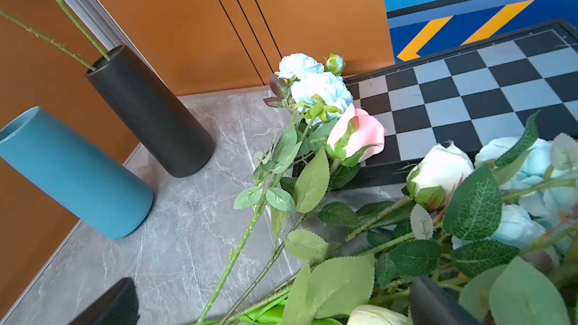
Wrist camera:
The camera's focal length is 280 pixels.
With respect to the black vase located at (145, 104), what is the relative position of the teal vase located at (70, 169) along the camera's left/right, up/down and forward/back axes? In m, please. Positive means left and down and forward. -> (0.090, 0.086, -0.026)
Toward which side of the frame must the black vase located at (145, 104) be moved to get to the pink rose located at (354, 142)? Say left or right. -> right
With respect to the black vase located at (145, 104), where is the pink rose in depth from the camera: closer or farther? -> closer
